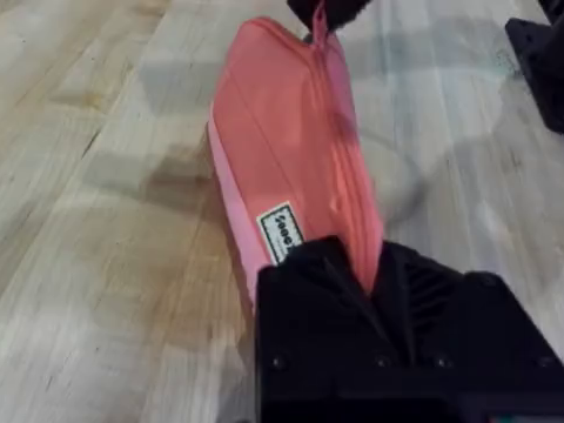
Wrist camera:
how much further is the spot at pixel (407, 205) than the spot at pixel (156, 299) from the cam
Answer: 9 centimetres
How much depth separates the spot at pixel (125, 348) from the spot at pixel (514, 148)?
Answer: 18 centimetres
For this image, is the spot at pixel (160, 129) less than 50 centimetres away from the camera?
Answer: yes
